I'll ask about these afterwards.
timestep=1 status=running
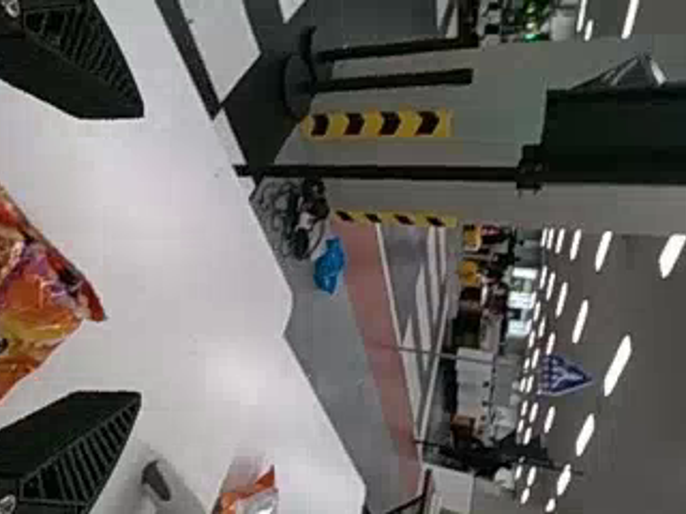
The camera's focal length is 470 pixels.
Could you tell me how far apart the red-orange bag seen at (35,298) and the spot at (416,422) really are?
7.65 m
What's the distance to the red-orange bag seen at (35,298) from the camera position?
0.29 m
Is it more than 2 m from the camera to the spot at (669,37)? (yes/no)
yes
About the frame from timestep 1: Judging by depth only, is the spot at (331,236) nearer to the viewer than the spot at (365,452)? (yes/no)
yes
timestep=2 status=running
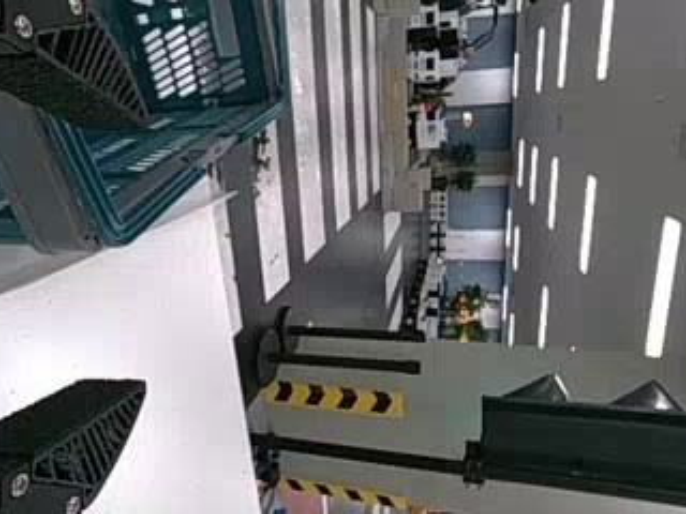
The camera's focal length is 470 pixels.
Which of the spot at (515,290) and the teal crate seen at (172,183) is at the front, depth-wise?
the teal crate seen at (172,183)
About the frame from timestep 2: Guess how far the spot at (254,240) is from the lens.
2.54 m
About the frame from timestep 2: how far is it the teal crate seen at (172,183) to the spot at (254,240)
2.29 m
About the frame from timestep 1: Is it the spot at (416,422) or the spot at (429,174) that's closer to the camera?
the spot at (429,174)
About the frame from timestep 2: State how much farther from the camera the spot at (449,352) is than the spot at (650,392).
1.29 m
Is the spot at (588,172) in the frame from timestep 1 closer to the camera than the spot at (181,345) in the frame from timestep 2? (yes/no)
no
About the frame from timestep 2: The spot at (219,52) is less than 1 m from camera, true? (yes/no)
yes
